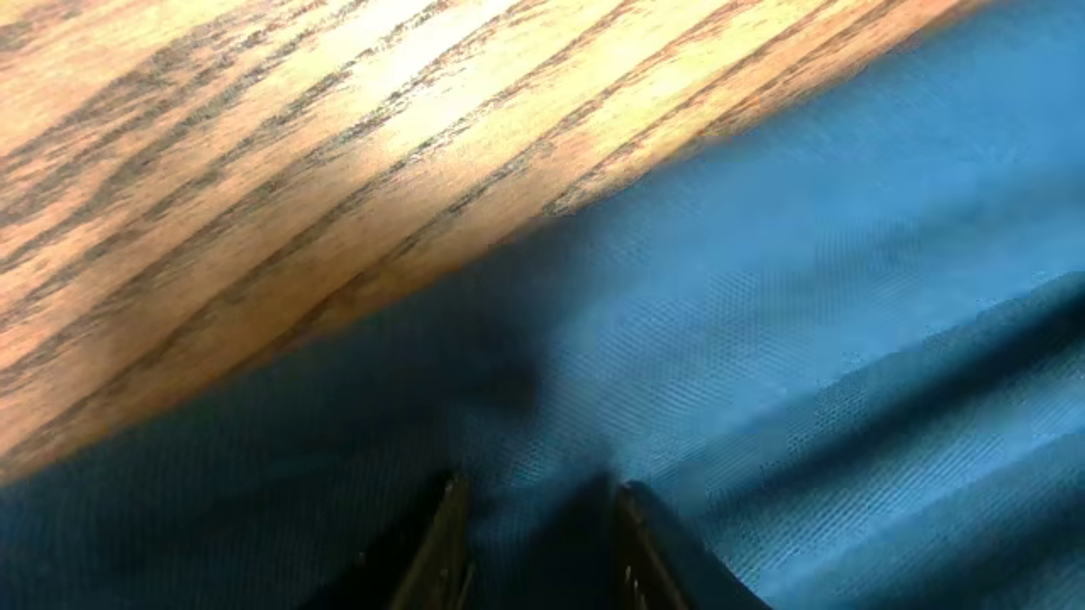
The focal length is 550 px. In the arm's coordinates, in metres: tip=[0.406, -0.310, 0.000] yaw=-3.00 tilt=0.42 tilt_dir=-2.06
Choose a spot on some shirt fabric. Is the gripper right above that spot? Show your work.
Shirt fabric: at (814, 322)
Going straight down, the gripper lands at: (539, 501)
Gap right in the picture: about 0.051 m
Gap up in the picture: about 0.030 m
Picture right, in the arm's axes = (cos(yaw), sin(yaw)) = (cos(-3.00), sin(-3.00)) = (-0.990, -0.141)
Picture up, in the arm's axes = (-sin(yaw), cos(yaw)) = (0.141, -0.990)
Move = gap right * picture right + gap up * picture up = 0.051 * (-0.990, -0.141) + 0.030 * (0.141, -0.990) = (-0.046, -0.037) m
New position = tip + move = (0.406, -0.310) + (-0.046, -0.037) = (0.360, -0.347) m
Distance to move = sqrt((-0.046)^2 + (-0.037)^2) = 0.059 m
Lined up (within 0.02 m)? 0.059 >= 0.02, so no
